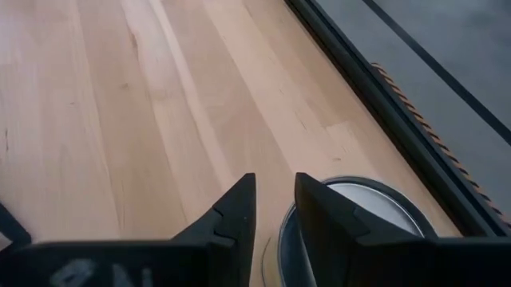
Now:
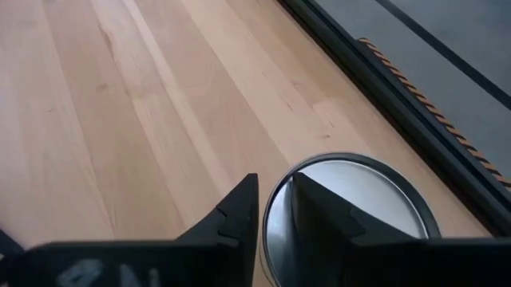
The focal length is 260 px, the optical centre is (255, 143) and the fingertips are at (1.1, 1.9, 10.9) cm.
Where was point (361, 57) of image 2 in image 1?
[375, 82]
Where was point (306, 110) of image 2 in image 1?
[319, 131]
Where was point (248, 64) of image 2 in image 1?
[267, 81]
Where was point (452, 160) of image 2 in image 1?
[455, 191]
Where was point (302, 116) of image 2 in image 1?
[315, 137]
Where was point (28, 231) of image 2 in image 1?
[41, 221]
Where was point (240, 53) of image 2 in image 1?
[260, 68]
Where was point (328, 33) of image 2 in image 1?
[345, 56]
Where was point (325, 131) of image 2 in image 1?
[336, 154]
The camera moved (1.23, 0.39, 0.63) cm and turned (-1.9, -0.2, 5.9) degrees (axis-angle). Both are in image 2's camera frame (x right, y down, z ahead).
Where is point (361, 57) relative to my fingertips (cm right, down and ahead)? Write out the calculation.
In image 1: (375, 82)
Lens distortion: small
Corrected for the turn = (375, 82) rotated by (1.9, 0.2, -5.9) degrees = (370, 60)
Disparity in x = 370 - 361 = 9 px, too small to triangulate
Depth by eye ≈ 23.2 cm
Right of the camera = (x - centre x) · depth / focal length = (361 - 255) · 23.2 / 260 = 9.5 cm
Down from the camera = (y - centre y) · depth / focal length = (57 - 143) · 23.2 / 260 = -7.7 cm
From the fingertips = (right, down, depth) - fingertips = (9.5, -7.7, 23.2) - (1.1, 1.9, 10.9) = (8.4, -9.6, 12.3) cm
Between the fingers? no
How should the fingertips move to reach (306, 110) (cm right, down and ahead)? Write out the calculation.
In image 1: (319, 131)
Lens distortion: small
Corrected for the turn = (319, 131) rotated by (1.9, 0.2, -5.9) degrees = (318, 116)
Disparity in x = 318 - 306 = 12 px
Pixels from centre = 318 - 255 = 63 px
Depth = (focal length · move right - pixels from centre · move ahead) / disparity = (260 · 1.23 - 63 · 0.63) / 12 = (319.8 - 39.69) / 12 = 280.11 / 12 = 23.3 cm
Right of the camera = (x - centre x) · depth / focal length = (306 - 255) · 23.3 / 260 = 4.6 cm
Down from the camera = (y - centre y) · depth / focal length = (110 - 143) · 23.3 / 260 = -3.0 cm
From the fingertips = (right, down, depth) - fingertips = (4.6, -3.0, 23.3) - (1.1, 1.9, 10.9) = (3.5, -4.9, 12.4) cm
Between the fingers? no
